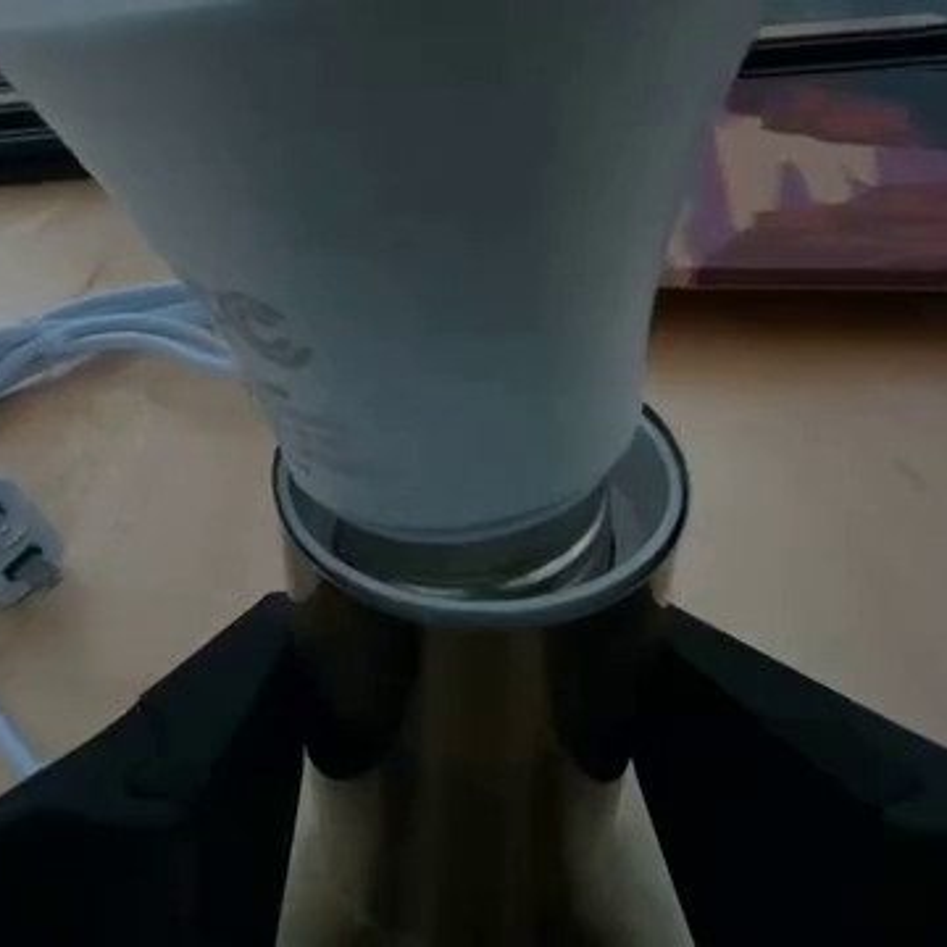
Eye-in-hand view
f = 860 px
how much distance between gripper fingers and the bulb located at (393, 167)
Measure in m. ~0.075m
